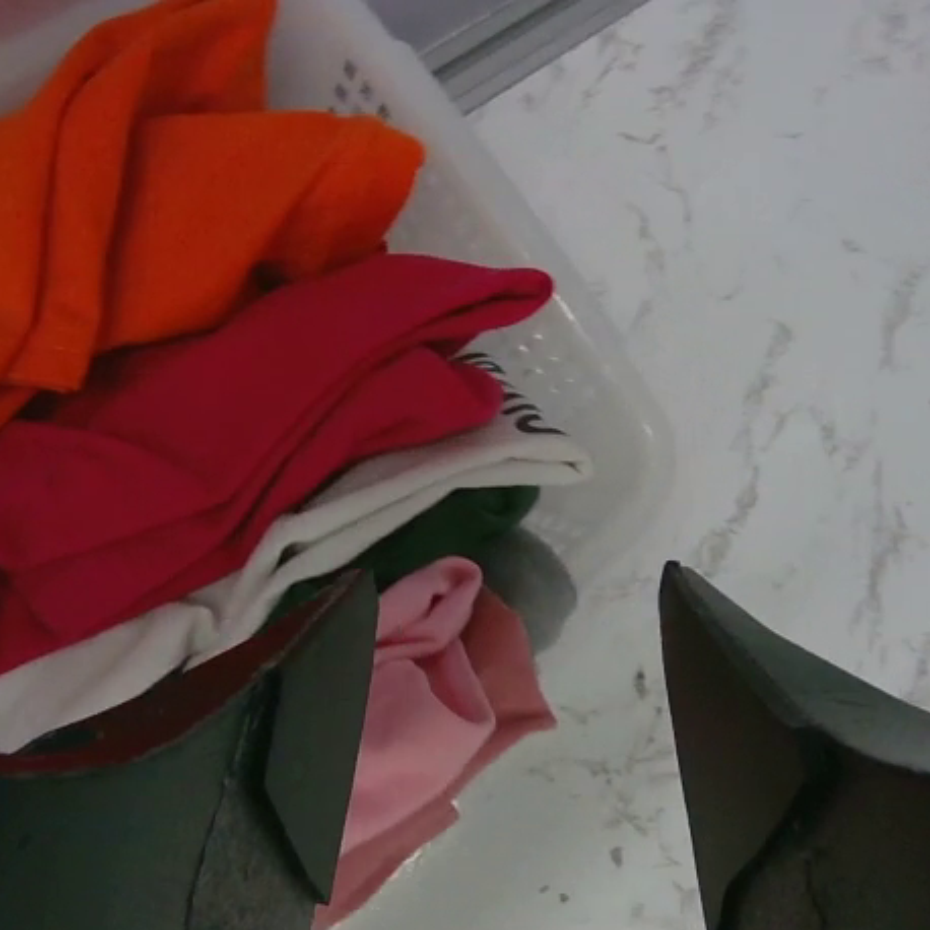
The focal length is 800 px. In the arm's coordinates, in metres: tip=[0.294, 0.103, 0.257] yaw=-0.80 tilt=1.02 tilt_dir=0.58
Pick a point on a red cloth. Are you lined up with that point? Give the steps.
Red cloth: at (102, 508)
Where the gripper would land if it went straight down: (422, 587)
Offset right in the picture ≈ -0.089 m
Offset up in the picture ≈ 0.021 m
Picture right, in the arm's axes = (cos(yaw), sin(yaw)) = (cos(-0.80), sin(-0.80)) = (0.697, -0.717)
Picture up, in the arm's axes = (-sin(yaw), cos(yaw)) = (0.717, 0.697)
Move = offset right × picture right + offset up × picture up = -0.089 × (0.697, -0.717) + 0.021 × (0.717, 0.697) = (-0.047, 0.078) m
New position = tip + move = (0.294, 0.103) + (-0.047, 0.078) = (0.247, 0.181) m
Distance to move = √((-0.047)² + 0.078²) = 0.091 m
Lined up (within 0.02 m)? 0.091 ≥ 0.02, so no
